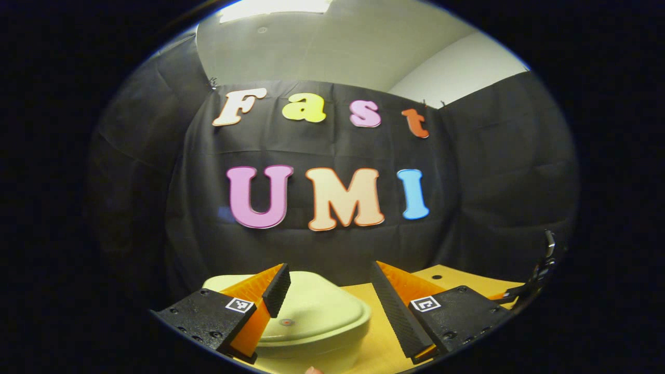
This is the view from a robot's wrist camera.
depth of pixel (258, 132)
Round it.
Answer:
It's about 27in away.
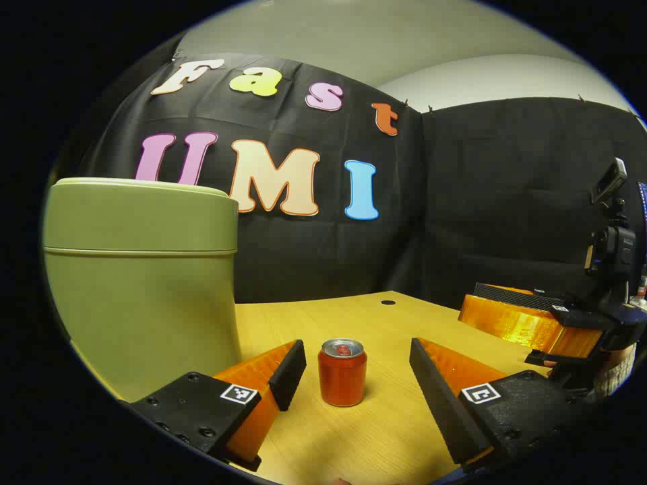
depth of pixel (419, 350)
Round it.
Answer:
It's about 4in away.
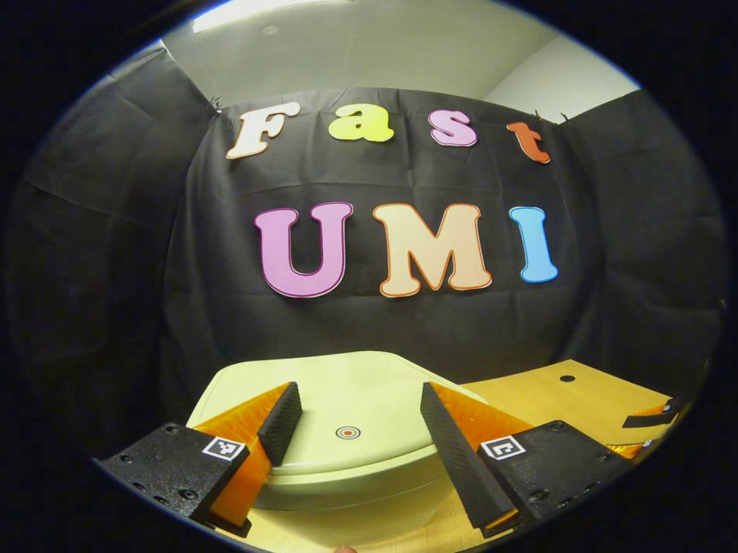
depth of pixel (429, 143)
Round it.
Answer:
It's about 28in away.
